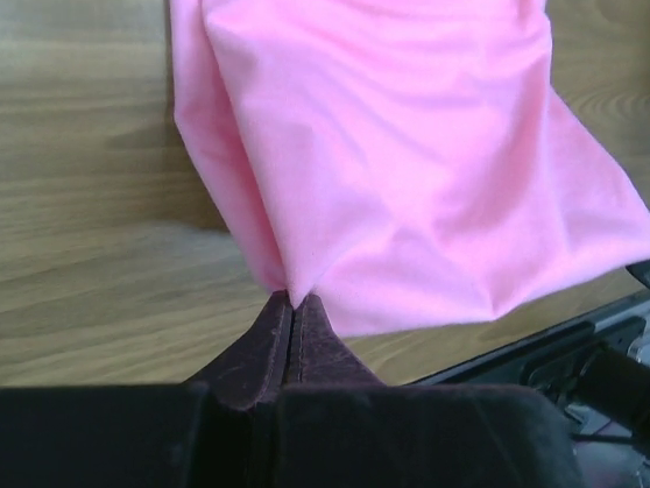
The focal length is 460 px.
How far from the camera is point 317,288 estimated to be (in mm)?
144

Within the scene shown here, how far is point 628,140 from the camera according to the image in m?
0.38

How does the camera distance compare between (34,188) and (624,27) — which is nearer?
(34,188)

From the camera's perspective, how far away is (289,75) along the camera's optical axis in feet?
0.62

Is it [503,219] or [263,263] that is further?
[503,219]

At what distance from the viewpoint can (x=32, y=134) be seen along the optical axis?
16.3cm

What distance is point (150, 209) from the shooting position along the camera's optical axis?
194mm

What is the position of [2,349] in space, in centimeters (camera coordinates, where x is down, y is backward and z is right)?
(4.3, -17.9, -13.0)

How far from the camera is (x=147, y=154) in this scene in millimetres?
187

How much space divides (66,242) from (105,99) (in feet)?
0.19

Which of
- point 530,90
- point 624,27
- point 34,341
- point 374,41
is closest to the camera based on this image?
point 34,341

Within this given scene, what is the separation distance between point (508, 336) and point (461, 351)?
0.05 metres

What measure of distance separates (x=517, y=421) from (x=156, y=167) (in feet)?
0.61

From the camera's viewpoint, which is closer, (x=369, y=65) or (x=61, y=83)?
(x=61, y=83)

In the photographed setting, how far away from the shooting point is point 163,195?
0.20m

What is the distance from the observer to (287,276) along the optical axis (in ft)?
0.46

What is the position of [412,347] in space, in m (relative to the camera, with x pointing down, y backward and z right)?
(0.072, -0.315, 0.061)

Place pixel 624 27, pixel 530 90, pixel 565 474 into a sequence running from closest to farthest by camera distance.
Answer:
pixel 565 474 < pixel 530 90 < pixel 624 27

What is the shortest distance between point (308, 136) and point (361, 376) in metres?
0.12

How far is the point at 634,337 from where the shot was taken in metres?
0.51

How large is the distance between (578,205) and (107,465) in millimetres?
242

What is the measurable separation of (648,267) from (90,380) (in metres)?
0.28

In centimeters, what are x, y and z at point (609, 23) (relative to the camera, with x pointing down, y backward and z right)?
(-15.4, -32.2, 19.9)
